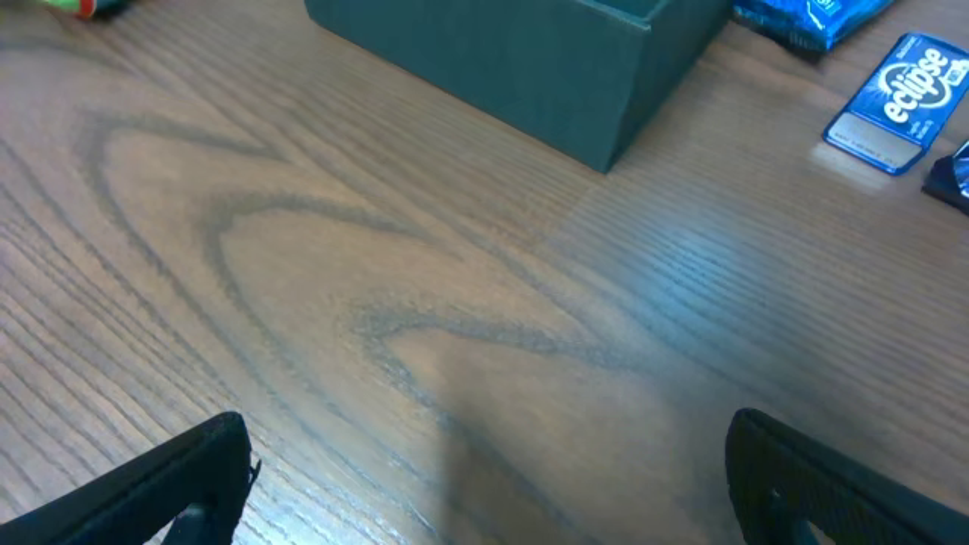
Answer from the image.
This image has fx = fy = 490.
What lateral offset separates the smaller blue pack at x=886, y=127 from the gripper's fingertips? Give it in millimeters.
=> Right: 185 mm
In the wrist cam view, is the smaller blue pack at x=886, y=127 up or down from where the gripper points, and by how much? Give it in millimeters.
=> Up: 38 mm
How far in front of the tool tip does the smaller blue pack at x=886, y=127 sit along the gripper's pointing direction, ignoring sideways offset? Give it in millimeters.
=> Approximately 159 mm
